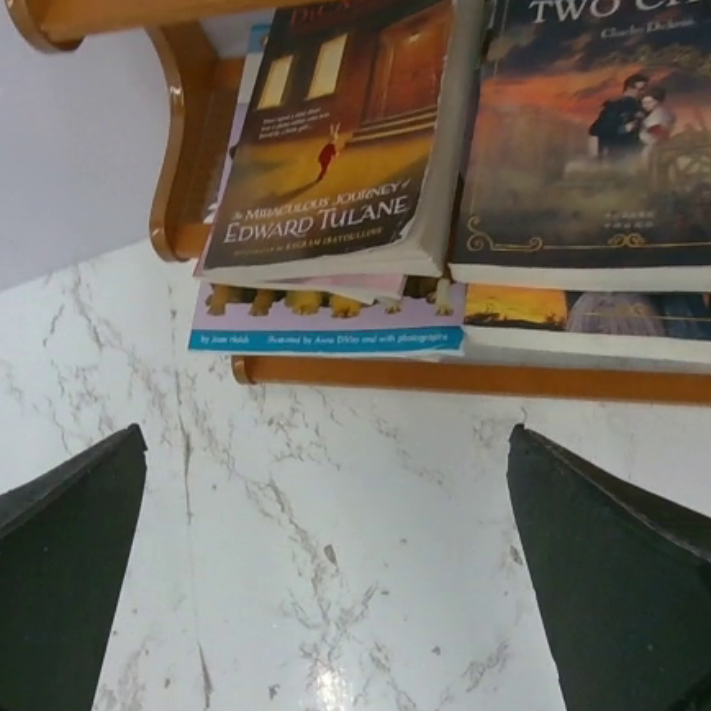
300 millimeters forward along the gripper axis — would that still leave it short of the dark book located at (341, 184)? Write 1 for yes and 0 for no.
0
